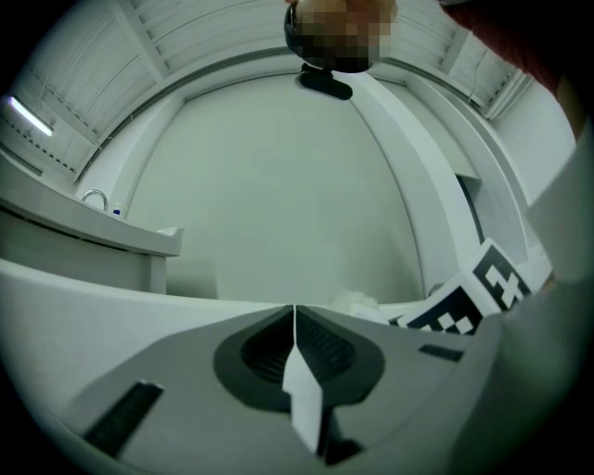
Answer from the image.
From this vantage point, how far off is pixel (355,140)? 641 mm, roughly.
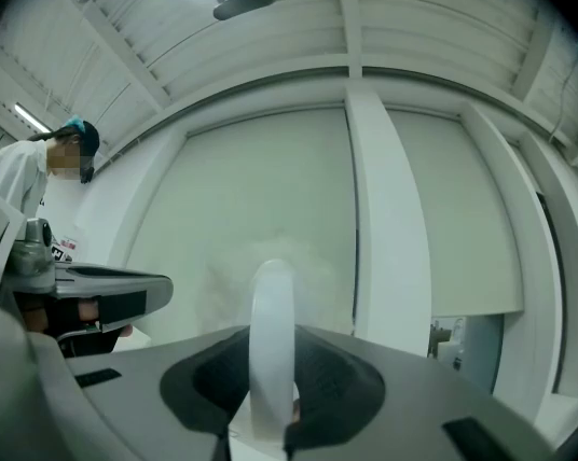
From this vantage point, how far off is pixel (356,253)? 668 mm, roughly.
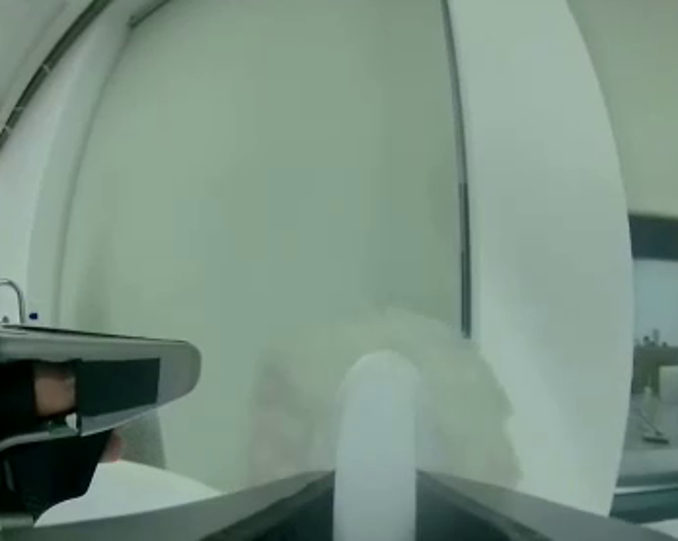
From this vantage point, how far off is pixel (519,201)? 483 mm, roughly.
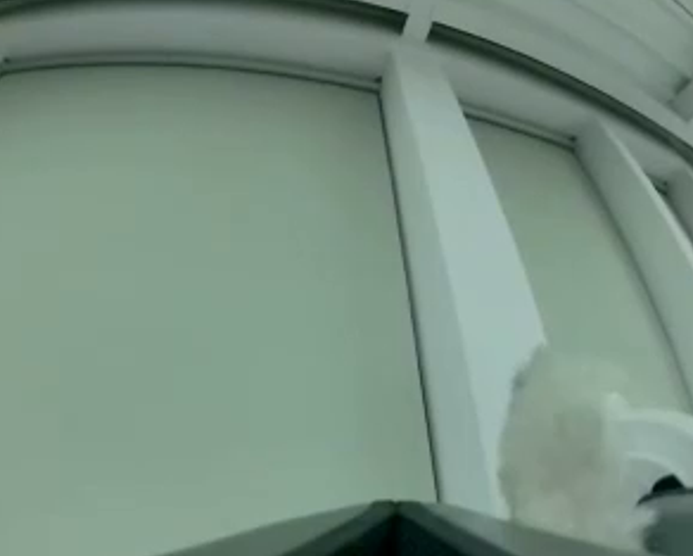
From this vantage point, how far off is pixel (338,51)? 1290 mm, roughly.
